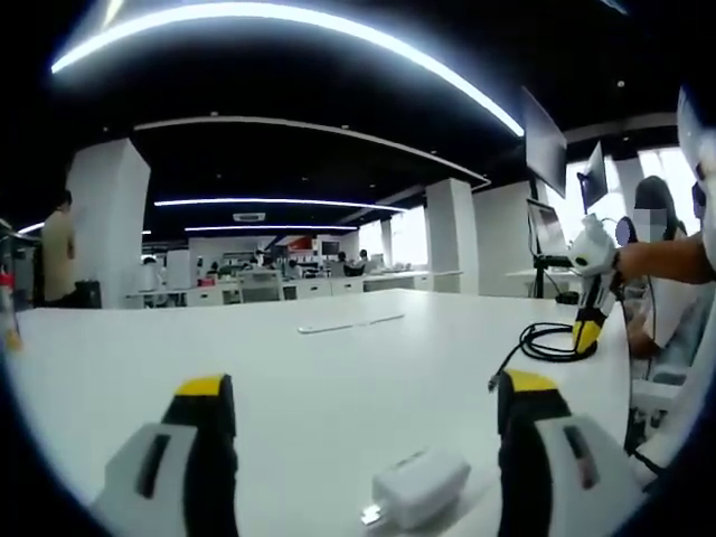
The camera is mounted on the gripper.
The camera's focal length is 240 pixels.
Q1. Report the depth value at the spot at pixel (337,219). No need to be exact.
A1. Maybe 239 inches.

Q2. How much distance lies between the spot at pixel (212,321) and the spot at pixel (314,231), point to point? No need to be exact.
A2. 226 inches

Q3. depth from camera for the spot at pixel (548,255)
No need to be exact.
A3. Depth: 27 inches.

Q4. Distance of the spot at pixel (350,373) from the lens? No need to be exact.
A4. Depth: 12 inches.

Q5. Tell me which of the spot at pixel (314,231) and the spot at pixel (510,420) sits nearer to the lens.
A5. The spot at pixel (510,420) is closer.

Q6. In this image, is the spot at pixel (318,241) over 580 inches away from the camera?
A6. No

Q7. In this photo, does the spot at pixel (212,321) lie less than 40 inches from the point the shot was taken from?
A7. Yes

